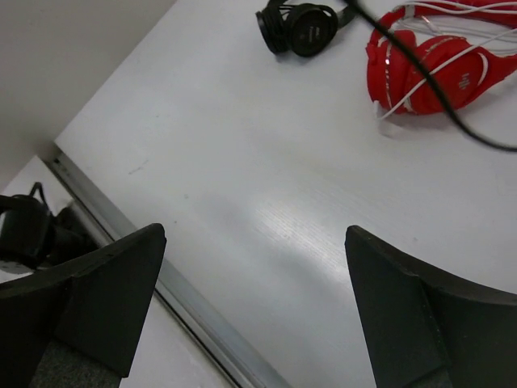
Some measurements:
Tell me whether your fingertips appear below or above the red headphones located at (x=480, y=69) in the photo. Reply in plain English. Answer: In the photo, the fingertips are below the red headphones located at (x=480, y=69).
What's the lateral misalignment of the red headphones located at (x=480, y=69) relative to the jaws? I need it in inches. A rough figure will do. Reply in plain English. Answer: Measured left/right from the fingertips, the red headphones located at (x=480, y=69) sits 9 in right.
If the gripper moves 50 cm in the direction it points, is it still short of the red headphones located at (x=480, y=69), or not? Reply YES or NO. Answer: NO
